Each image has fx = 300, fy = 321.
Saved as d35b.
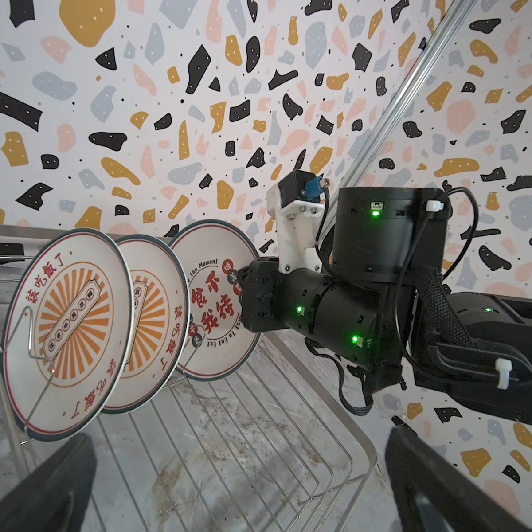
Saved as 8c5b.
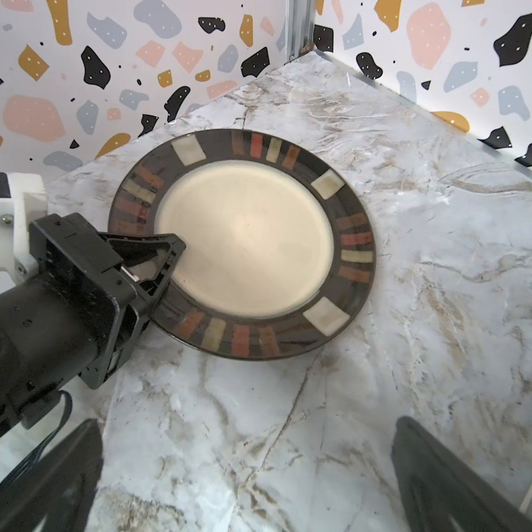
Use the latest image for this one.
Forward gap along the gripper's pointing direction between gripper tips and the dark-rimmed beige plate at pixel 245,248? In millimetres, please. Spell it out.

One hundred eighty-nine millimetres.

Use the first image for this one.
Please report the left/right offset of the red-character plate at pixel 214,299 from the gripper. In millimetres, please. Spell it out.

Left: twenty-nine millimetres.

